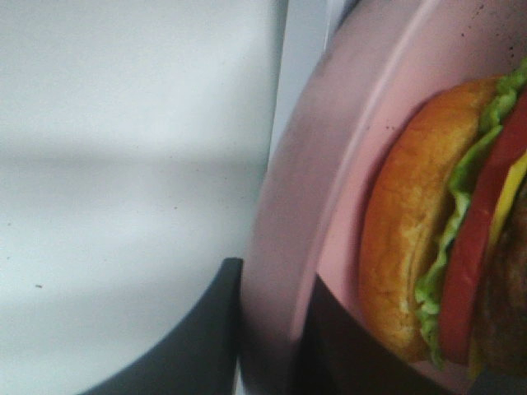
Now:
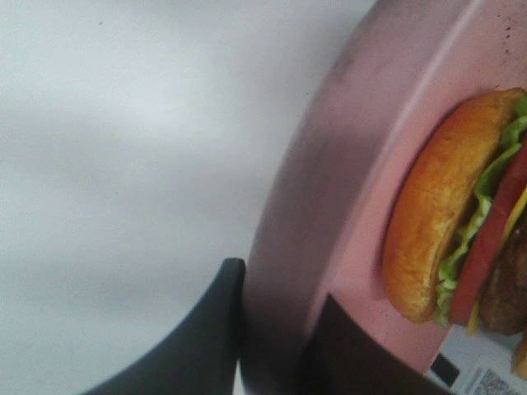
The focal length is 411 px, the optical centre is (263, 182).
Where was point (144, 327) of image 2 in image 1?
out of view
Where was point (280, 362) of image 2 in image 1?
moved
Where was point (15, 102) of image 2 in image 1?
out of view
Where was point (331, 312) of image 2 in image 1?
on the gripper
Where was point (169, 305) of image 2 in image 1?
out of view
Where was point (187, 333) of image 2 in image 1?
on the gripper
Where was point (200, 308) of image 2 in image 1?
on the gripper
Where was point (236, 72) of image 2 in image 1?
out of view
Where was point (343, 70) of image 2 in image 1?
moved
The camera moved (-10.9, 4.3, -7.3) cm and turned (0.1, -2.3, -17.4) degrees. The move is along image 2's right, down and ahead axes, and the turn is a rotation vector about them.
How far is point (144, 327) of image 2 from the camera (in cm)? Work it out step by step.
In image 1: out of view, so can't triangulate
Depth ≈ 25.8 cm
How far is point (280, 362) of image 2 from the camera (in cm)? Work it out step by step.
In image 1: it moved, so can't triangulate
Depth ≈ 8.3 cm
